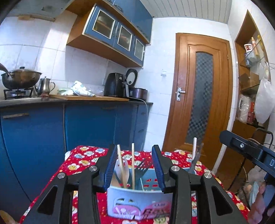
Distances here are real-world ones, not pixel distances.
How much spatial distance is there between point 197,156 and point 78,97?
0.596m

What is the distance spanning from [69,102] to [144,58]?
142.0cm

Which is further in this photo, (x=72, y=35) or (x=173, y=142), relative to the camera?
(x=173, y=142)

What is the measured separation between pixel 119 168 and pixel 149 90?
1.491m

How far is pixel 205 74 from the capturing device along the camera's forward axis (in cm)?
121.0

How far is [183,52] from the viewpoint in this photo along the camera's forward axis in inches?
51.14

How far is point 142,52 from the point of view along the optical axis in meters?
1.509

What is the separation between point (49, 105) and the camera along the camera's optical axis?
41.0 cm

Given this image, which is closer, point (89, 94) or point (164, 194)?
point (164, 194)

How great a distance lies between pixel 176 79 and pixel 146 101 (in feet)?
1.734

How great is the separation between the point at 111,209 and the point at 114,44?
48.80 inches

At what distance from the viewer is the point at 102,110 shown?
0.770 metres

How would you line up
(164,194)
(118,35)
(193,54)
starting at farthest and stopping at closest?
1. (193,54)
2. (118,35)
3. (164,194)

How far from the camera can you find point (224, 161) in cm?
96.8

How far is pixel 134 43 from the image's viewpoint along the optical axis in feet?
4.234

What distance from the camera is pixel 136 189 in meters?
0.187

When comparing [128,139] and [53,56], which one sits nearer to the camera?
[53,56]

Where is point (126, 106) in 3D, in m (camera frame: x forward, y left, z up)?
(1.043, 0.105, 0.047)

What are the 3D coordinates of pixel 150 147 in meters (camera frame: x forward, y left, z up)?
(1.637, -0.197, -0.543)

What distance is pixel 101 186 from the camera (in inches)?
2.35

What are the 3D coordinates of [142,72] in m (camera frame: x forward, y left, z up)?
(1.632, -0.081, 0.606)

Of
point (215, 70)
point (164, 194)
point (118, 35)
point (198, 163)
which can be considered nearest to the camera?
point (164, 194)

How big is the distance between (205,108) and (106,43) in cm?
137.8
